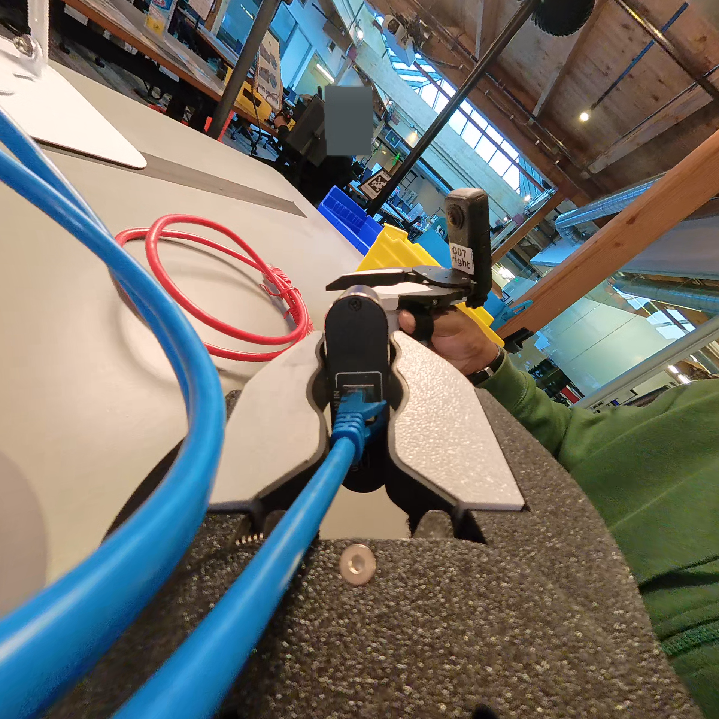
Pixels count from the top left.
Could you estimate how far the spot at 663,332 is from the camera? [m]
2.90 metres
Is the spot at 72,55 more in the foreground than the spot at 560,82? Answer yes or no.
yes
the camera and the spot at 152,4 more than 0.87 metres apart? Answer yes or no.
yes
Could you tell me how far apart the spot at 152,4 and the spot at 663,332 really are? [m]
4.41 metres
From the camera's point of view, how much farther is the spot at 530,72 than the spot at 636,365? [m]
1.77 metres
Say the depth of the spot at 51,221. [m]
0.19 metres
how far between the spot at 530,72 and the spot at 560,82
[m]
0.55 metres
